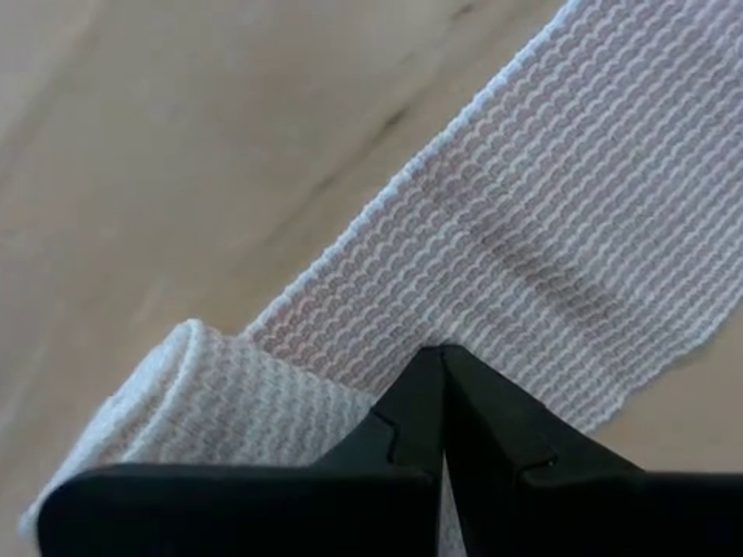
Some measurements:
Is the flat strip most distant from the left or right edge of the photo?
left
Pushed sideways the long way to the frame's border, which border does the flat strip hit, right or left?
left
